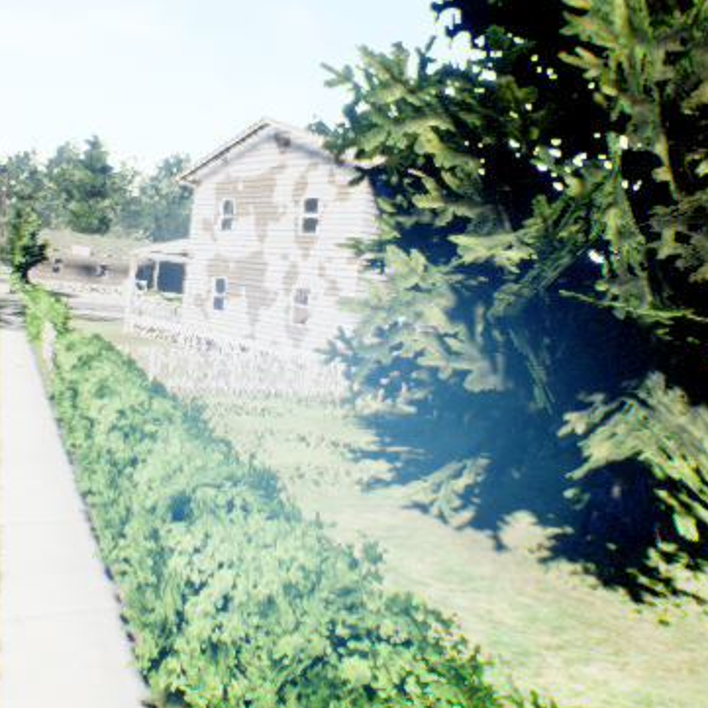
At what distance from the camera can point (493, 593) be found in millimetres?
8574

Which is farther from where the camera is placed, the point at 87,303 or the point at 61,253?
the point at 61,253

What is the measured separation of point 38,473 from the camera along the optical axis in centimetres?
959

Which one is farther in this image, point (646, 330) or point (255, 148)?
point (255, 148)

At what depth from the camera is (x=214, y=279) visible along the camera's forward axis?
27.4m

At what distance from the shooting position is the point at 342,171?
22.7m

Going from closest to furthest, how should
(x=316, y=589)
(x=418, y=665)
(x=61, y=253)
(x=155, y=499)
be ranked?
1. (x=418, y=665)
2. (x=316, y=589)
3. (x=155, y=499)
4. (x=61, y=253)

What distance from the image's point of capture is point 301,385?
1994 cm

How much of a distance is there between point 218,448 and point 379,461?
752 centimetres

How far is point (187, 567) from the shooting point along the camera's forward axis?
14.0ft

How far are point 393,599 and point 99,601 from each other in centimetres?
386

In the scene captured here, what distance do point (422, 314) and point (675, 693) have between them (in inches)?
190

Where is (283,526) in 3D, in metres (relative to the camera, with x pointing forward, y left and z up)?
(4.73, 0.55, -1.22)

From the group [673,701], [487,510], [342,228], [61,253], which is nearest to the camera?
[673,701]

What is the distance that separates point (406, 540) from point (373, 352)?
2.82 m

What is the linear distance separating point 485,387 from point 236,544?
242 inches

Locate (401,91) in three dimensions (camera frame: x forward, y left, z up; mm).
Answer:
(9283, -670, 3984)

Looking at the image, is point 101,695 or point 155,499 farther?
point 155,499

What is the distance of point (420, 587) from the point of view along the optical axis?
8.36m

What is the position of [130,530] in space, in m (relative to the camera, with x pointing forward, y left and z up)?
(6.59, 2.40, -1.84)

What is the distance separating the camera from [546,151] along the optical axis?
796 cm

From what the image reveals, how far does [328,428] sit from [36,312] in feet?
44.7

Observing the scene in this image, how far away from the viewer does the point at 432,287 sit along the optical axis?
9.22m
